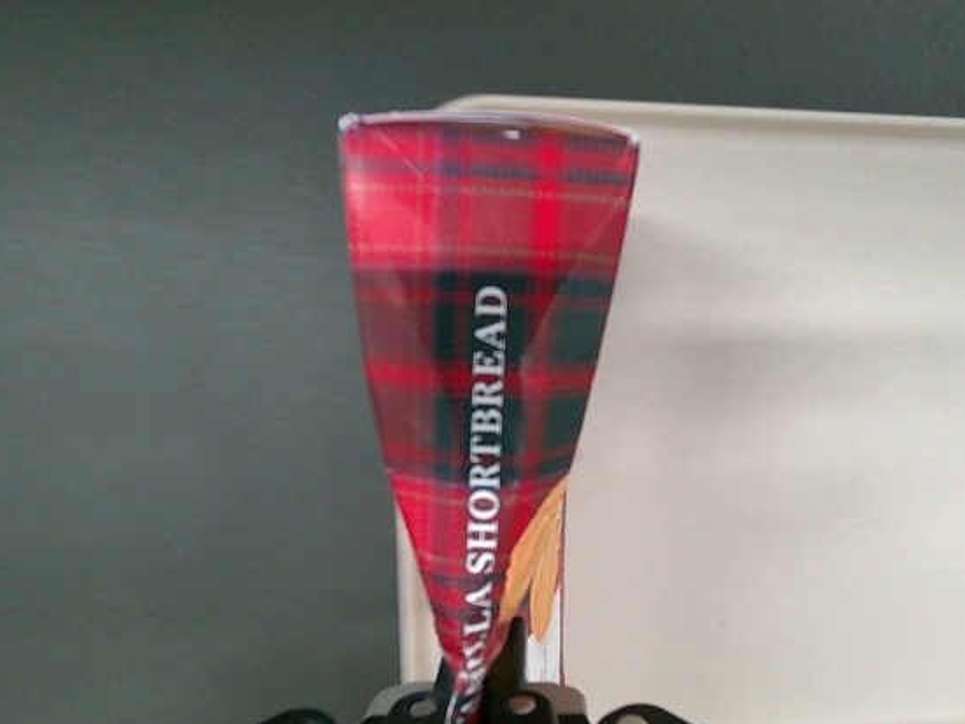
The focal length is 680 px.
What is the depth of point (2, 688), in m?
0.27
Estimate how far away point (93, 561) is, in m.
0.26
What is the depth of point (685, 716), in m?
0.30
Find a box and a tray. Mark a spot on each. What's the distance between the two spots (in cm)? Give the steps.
Box: pixel (488, 377), depth ≈ 10.0 cm
Tray: pixel (844, 421), depth ≈ 27.6 cm
Offset across the image ≈ 13.3 cm
Depth offset = 27.6 - 10.0 = 17.6 cm
Total distance = √(offset across the image² + depth offset²) = √(13.3² + 17.6²) = 22.1 cm
